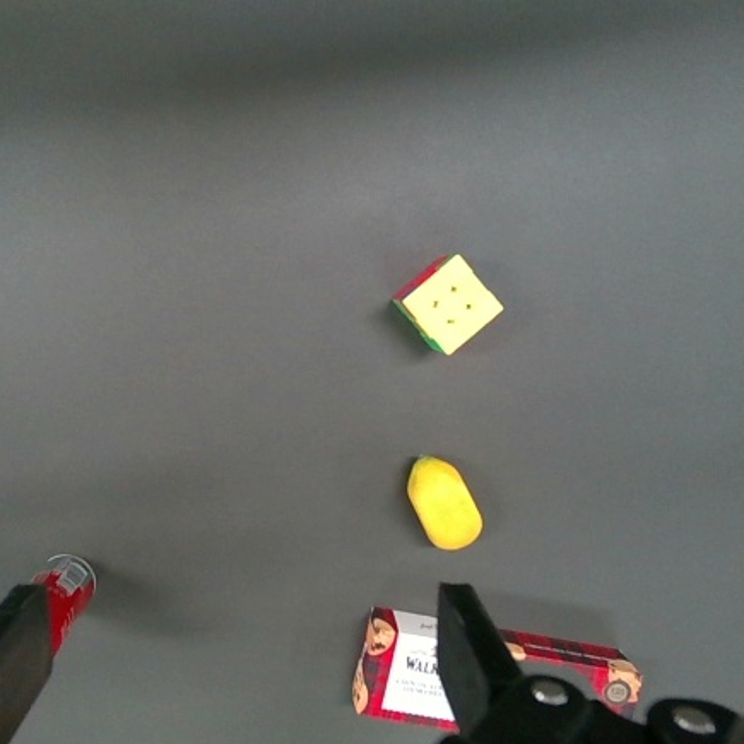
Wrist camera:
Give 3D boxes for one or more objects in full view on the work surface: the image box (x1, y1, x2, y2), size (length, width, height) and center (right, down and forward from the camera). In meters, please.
- yellow lemon: [407, 457, 482, 551]; [0.077, 0.047, 0.051]; [0.056, 0.108, 0.574] m

